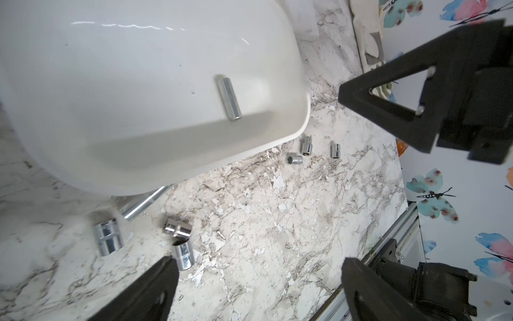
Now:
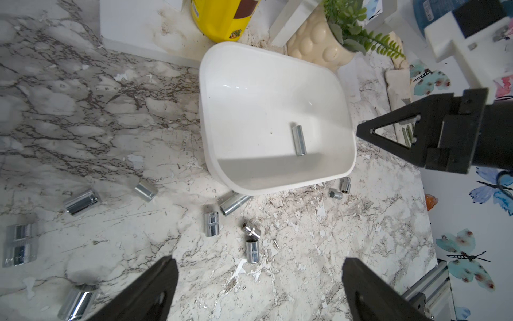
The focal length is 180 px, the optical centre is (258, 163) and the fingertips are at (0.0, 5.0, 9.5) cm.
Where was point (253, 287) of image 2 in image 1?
[195, 293]
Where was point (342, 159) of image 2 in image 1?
[296, 115]
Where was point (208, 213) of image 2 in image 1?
[97, 224]
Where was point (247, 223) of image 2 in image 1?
[168, 222]
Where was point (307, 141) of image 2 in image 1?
[243, 98]
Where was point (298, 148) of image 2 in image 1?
[229, 111]
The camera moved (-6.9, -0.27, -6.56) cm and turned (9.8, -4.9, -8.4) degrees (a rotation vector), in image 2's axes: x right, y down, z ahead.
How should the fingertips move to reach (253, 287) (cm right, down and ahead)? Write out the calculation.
Same point in image 1: (195, 293)
Lens distortion: small
Corrected for the turn = (195, 293) rotated by (-9.8, 4.9, 8.4) degrees = (181, 330)
Shift in x = 181 - 253 = -72 px
Pixels from centre = 181 - 258 = -77 px
Depth = (focal length * move right - pixels from centre * move ahead) / shift = (180 * (-6.9) - (-77) * (-6.56)) / (-72) = (-1242 - 505.12) / (-72) = -1747.12 / (-72) = 24.3 cm
Right of the camera ≈ -0.6 cm
Down from the camera ≈ 15.7 cm
Offset = (right, down, depth) - fingertips = (-0.6, 15.7, 24.3) - (0.0, 5.0, 9.5) = (-0.6, 10.7, 14.8) cm
Is that point where the fingertips would close? no
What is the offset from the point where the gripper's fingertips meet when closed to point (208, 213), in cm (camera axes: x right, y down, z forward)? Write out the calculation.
Same point in image 1: (97, 224)
Lens distortion: small
Corrected for the turn = (97, 224) rotated by (-9.8, 4.9, 8.4) degrees = (105, 231)
Shift in x = 105 - 208 = -103 px
Pixels from centre = 105 - 258 = -153 px
Depth = (focal length * move right - pixels from centre * move ahead) / shift = (180 * (-6.9) - (-153) * (-6.56)) / (-103) = (-1242 - 1003.68) / (-103) = -2245.68 / (-103) = 21.8 cm
Right of the camera ≈ -6.1 cm
Down from the camera ≈ 5.7 cm
Offset = (right, down, depth) - fingertips = (-6.1, 5.7, 21.8) - (0.0, 5.0, 9.5) = (-6.1, 0.7, 12.3) cm
Is that point where the fingertips would close? no
